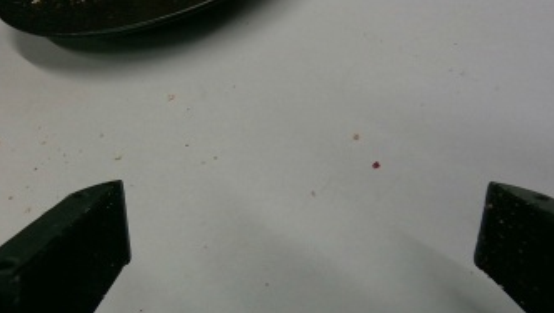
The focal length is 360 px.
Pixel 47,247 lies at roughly 2.4in from the camera.
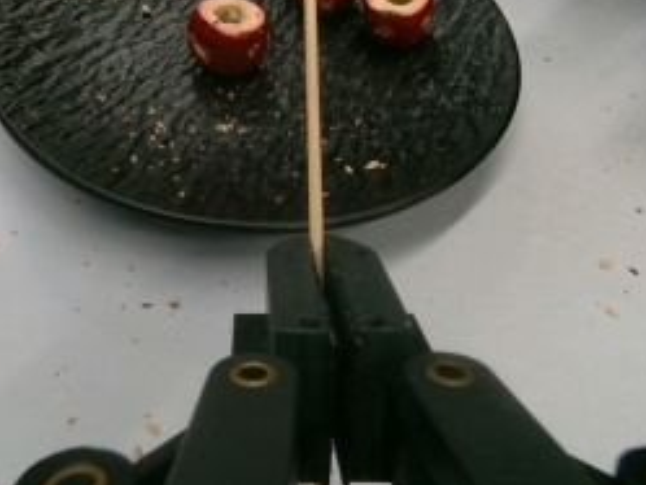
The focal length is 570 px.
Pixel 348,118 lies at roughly 8.5in from the camera.
